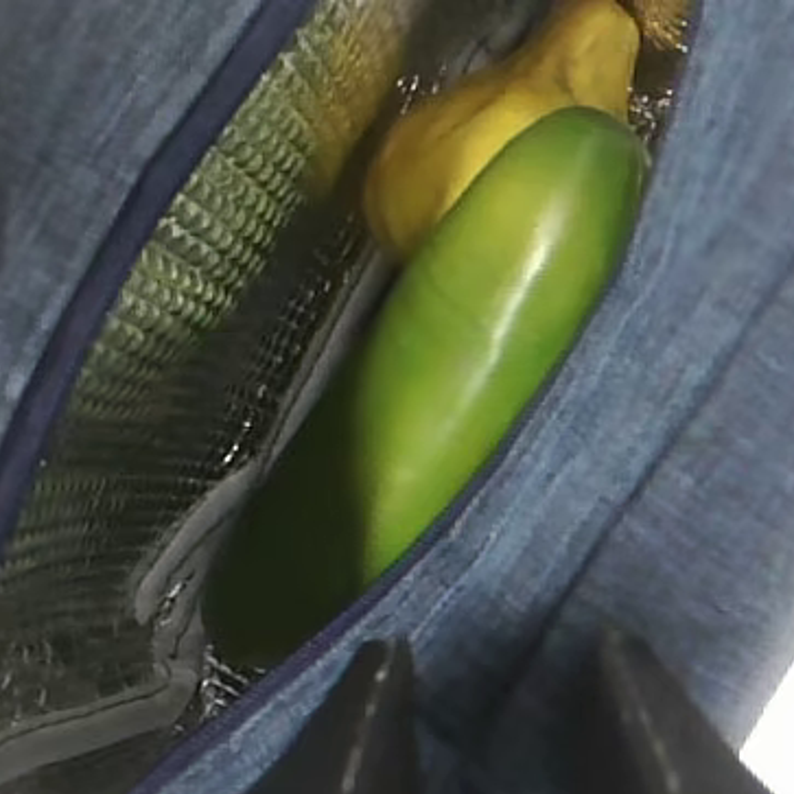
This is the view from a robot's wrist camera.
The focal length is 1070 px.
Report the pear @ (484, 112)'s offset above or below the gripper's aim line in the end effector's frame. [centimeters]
Shift 5.0 centimeters up.

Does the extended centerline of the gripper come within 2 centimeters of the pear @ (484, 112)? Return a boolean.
False

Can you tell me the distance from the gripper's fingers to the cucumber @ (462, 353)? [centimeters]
11.9 centimeters from the fingertips.

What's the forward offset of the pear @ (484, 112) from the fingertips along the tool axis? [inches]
6.0 inches more.

